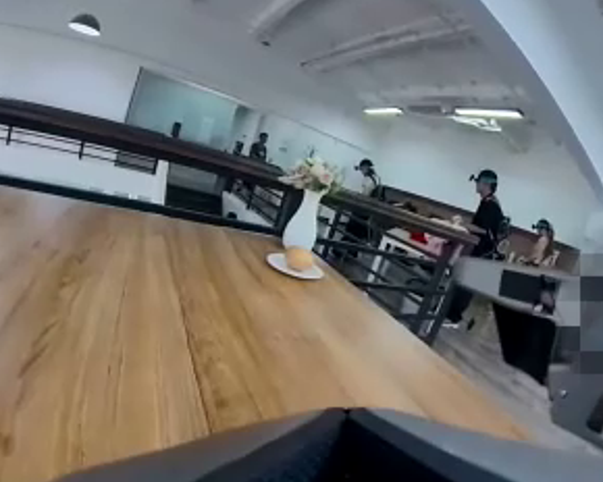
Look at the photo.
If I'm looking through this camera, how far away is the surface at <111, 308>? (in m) 0.41 metres
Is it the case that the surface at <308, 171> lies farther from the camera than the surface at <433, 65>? no
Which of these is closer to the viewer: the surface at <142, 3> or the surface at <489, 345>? the surface at <489, 345>
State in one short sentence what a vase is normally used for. It is normally used to hold and display flowers.
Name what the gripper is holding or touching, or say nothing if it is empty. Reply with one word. Nothing
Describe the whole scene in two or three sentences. A wooden table stands in a bright indoor space, with a white vase of pale flowers and a round, light brown item on a small white plate on top of it. Behind the table is a dark railing, and several people, some wearing dark headgear, are in the room beyond it. Lights hang from the white ceiling, and the view is tilted.
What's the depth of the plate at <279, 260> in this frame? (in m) 0.82 metres
